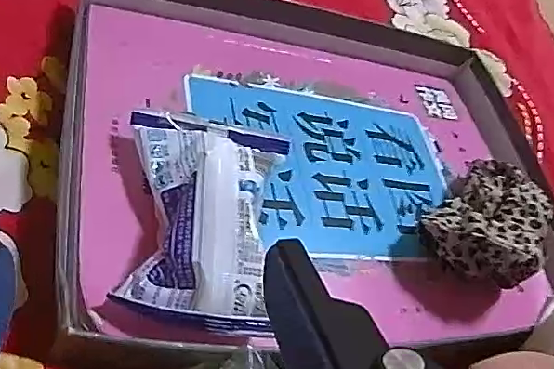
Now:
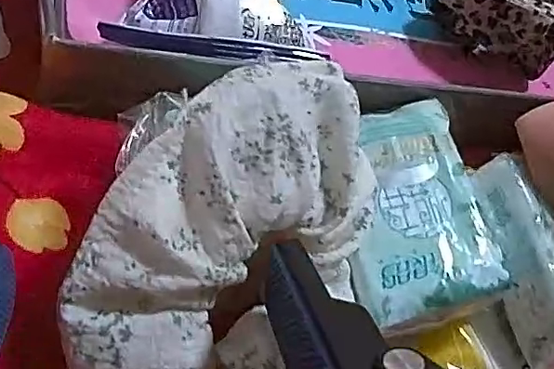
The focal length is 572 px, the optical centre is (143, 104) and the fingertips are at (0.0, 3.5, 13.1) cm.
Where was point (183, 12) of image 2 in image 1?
[183, 284]
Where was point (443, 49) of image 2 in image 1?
[424, 267]
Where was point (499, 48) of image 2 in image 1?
[476, 273]
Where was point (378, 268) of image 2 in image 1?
out of view
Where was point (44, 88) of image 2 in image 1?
[57, 352]
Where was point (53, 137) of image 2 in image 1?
out of view
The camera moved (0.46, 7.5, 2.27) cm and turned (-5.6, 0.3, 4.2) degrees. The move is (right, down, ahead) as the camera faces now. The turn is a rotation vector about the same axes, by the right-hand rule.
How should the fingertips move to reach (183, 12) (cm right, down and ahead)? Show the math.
Same point in image 1: (183, 284)
Lens distortion: small
Without the rotation = (183, 284) rotated by (5.6, -0.3, -4.2) degrees = (190, 221)
Shift in y = 221 − 12 = 209 px
Pixels from centre = 221 − 104 = 117 px
Depth = (focal length × move down − pixels from centre × move ahead) ÷ shift = (572 × 7.5 − 117 × 2.27) ÷ 209 = (4290 − 265.59) ÷ 209 = 4024.41 ÷ 209 = 19.3 cm
Right of the camera = (x − centre x) × depth ÷ focal length = (183 − 143) × 19.3 ÷ 572 = 1.3 cm
Down from the camera = (y − centre y) × depth ÷ focal length = (12 − 104) × 19.3 ÷ 572 = -3.1 cm
Offset = (right, down, depth) − fingertips = (1.3, -3.1, 19.3) − (0.0, 3.5, 13.1) = (1.3, -6.6, 6.2) cm
Is that point where the fingertips would close? no
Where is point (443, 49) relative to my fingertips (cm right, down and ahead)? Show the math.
Same point in image 1: (424, 267)
Lens distortion: too large to triangulate
Depth by eye ≈ 25.1 cm
Right of the camera ≈ 14.7 cm
Down from the camera ≈ -2.7 cm
Offset = (right, down, depth) − fingertips = (14.7, -2.7, 25.1) − (0.0, 3.5, 13.1) = (14.7, -6.2, 12.0) cm
Is that point where the fingertips would close? no
